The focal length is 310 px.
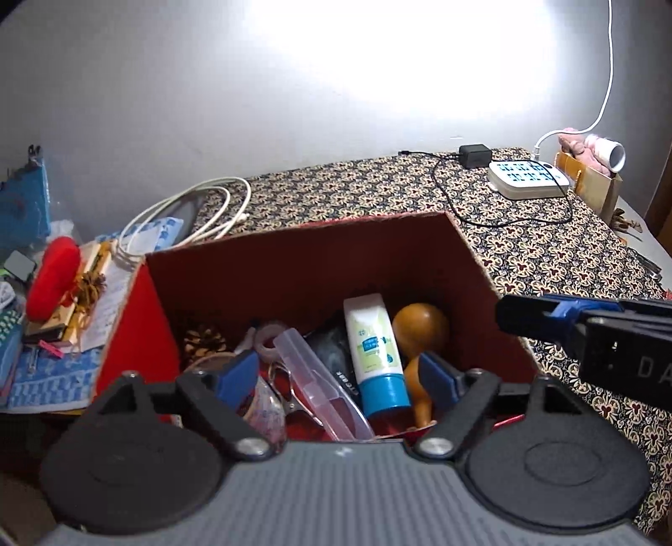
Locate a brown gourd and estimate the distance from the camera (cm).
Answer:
[420, 328], 27.2 cm

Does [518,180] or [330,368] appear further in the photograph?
[518,180]

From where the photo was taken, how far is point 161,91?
43.9 centimetres

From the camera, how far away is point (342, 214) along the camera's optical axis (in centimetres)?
48.7

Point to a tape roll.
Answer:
[269, 336]

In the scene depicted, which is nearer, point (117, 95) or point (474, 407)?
point (474, 407)

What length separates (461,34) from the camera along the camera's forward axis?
0.456 metres

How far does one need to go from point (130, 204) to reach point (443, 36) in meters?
0.762

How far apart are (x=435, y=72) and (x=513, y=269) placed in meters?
0.429

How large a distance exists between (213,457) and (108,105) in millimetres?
695

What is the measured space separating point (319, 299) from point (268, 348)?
0.248 ft

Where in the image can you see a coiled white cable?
(189, 214)

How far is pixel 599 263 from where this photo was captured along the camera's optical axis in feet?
1.222

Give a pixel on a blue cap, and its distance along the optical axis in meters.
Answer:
(386, 395), 0.237 meters

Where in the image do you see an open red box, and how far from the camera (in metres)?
(294,269), 0.283 metres

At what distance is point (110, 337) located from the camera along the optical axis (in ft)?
0.600

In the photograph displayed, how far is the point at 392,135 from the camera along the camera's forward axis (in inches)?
23.78

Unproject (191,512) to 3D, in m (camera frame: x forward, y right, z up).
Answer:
(0.037, -0.026, -0.039)

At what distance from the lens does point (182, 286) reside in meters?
0.272

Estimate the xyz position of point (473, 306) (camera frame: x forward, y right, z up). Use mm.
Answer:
(233, 100, -22)

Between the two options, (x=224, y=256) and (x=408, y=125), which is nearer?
(x=224, y=256)

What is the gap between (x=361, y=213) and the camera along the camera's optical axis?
1.602 ft

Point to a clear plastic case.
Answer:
(319, 387)
